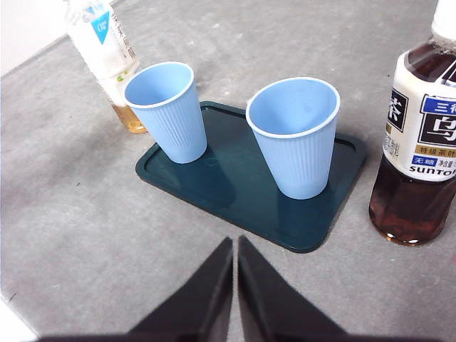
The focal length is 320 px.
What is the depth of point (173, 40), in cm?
66.9
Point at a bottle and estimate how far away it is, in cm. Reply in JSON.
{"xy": [94, 28], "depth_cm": 37.7}
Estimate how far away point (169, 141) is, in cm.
38.8
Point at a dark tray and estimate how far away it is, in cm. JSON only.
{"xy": [230, 183], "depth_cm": 38.7}
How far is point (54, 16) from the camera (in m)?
0.789
